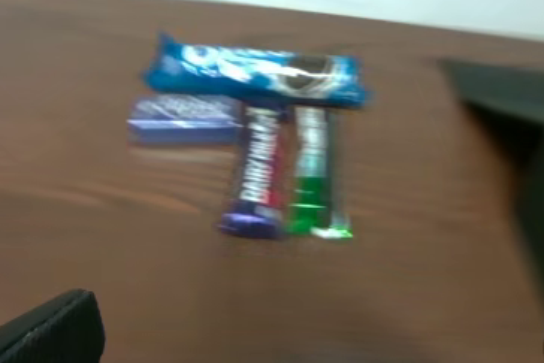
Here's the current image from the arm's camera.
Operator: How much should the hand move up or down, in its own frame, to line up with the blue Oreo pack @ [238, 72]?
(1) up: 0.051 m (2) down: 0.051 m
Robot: (2)
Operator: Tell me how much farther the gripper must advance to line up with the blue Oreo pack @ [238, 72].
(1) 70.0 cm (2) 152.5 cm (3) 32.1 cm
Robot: (3)
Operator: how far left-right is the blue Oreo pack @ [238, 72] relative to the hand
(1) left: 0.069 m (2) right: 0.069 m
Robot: (1)
